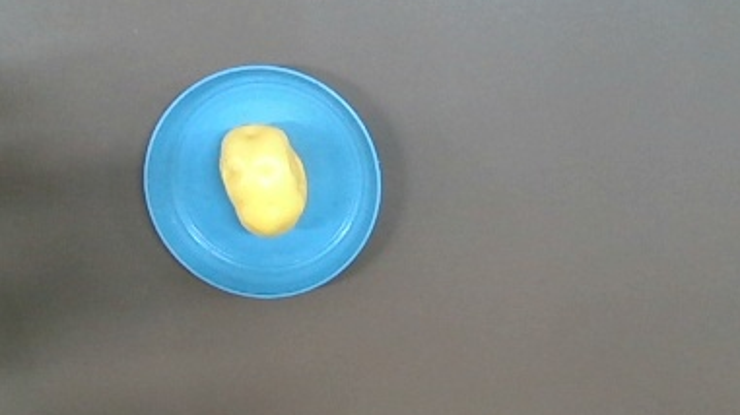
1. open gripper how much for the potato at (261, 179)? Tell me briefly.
Roughly 2.5 in.
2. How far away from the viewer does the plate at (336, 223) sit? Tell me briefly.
24.9 in, roughly.
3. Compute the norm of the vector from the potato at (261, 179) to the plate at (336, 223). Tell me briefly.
Estimated: 3.5 in.
